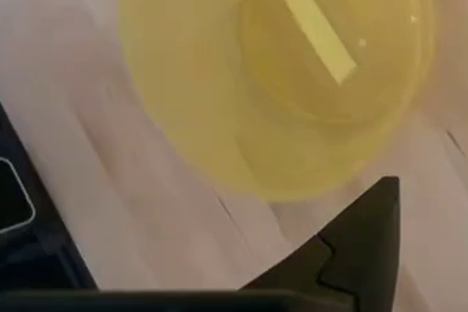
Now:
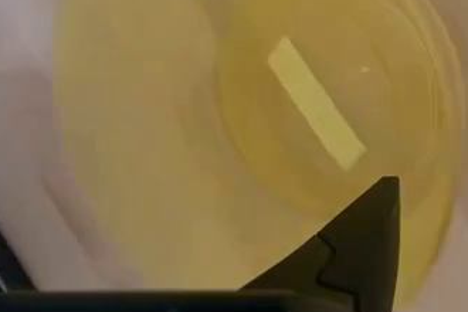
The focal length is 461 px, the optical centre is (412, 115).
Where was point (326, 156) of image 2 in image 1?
[325, 74]
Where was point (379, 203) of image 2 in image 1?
on the gripper
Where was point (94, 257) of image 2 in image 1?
[114, 176]
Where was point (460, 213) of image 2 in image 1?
[429, 117]
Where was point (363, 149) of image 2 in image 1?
[355, 65]
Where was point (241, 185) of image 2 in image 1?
[253, 102]
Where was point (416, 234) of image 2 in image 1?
[393, 137]
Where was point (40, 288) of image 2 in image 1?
[60, 209]
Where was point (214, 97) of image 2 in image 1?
[236, 28]
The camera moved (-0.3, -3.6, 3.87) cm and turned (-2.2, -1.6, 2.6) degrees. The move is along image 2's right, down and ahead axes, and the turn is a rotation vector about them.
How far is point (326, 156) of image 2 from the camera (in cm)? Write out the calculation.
Match in image 1: (325, 74)
Lens distortion: small
Without the rotation = (325, 74) rotated by (2.2, 1.6, -2.6) degrees = (336, 60)
Shift in y = 60 - 156 = -96 px
Pixels from centre = 60 - 115 = -55 px
Depth = (focal length · move down - pixels from centre · move ahead) / shift = (461 · (-3.6) - (-55) · 3.87) / (-96) = (-1659.6 - (-212.85)) / (-96) = -1446.75 / (-96) = 15.1 cm
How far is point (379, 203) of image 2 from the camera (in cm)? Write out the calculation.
Match in image 1: it moves with the camera, so can't triangulate
Estimated depth ≈ 8.8 cm
